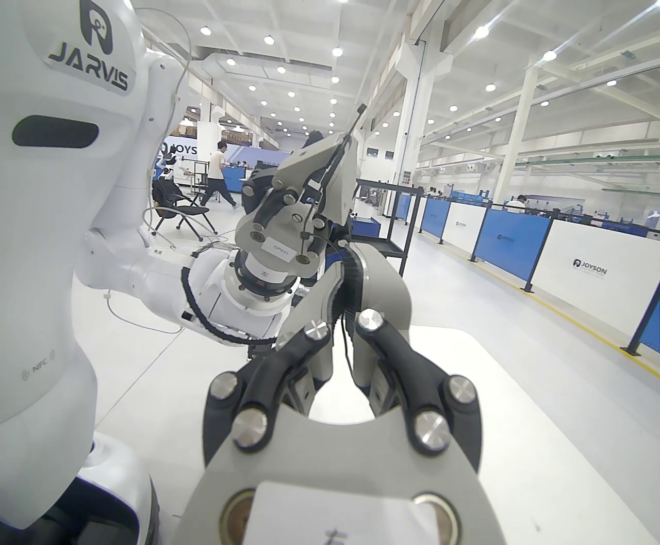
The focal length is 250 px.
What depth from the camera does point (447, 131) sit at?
668.8cm

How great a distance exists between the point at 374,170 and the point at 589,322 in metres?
5.77

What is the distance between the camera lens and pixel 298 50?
526.1 cm

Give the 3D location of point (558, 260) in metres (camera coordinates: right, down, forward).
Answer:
(2.944, 0.057, 3.062)

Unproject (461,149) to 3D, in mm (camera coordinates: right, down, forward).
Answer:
(3355, -2806, 6337)

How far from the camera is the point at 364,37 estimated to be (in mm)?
4819

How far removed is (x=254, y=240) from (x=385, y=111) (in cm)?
780.8

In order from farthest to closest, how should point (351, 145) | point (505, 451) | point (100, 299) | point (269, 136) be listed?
point (269, 136), point (100, 299), point (505, 451), point (351, 145)

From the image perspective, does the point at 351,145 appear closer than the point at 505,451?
Yes

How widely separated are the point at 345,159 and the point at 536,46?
6662 millimetres

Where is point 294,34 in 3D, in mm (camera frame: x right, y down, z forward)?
(-804, -4541, 4776)

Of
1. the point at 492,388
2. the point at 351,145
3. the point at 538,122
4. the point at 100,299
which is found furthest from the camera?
the point at 538,122

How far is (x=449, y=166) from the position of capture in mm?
6476

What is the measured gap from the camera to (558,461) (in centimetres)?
37.8

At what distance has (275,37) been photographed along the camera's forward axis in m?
4.83

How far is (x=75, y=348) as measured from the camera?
0.28 meters

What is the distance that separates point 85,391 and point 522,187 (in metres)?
7.29

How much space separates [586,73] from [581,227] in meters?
3.41

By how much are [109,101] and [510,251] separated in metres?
4.60

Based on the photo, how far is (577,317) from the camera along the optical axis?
283.2 centimetres

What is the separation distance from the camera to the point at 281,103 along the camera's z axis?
675.4 centimetres

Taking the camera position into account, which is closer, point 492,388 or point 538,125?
point 492,388

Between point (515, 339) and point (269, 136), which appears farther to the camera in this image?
point (269, 136)
